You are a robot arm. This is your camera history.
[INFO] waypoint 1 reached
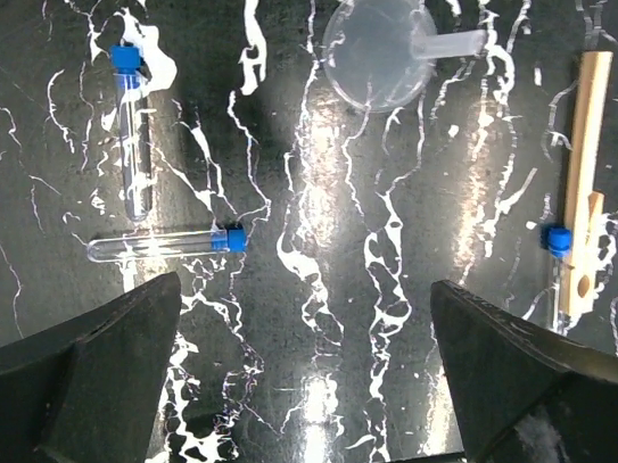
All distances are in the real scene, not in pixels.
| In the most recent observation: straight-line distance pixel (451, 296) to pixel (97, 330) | 9.3 centimetres |
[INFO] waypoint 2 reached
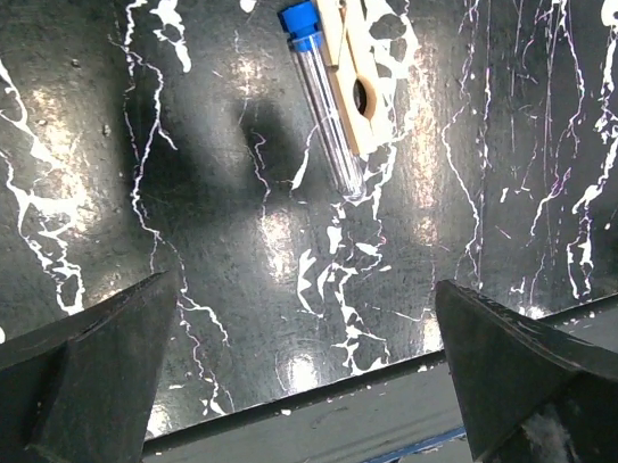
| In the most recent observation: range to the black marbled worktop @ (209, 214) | 20.0 centimetres |
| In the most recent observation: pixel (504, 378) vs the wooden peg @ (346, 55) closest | pixel (504, 378) |
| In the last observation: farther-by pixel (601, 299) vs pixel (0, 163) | 12.4 centimetres |
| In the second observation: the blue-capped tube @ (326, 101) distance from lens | 19.2 centimetres |
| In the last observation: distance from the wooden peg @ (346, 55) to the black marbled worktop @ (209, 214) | 9.0 centimetres |
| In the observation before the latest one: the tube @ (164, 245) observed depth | 25.2 centimetres |
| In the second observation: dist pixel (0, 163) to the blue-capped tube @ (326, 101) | 13.1 centimetres |
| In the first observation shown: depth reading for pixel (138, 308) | 11.1 centimetres |
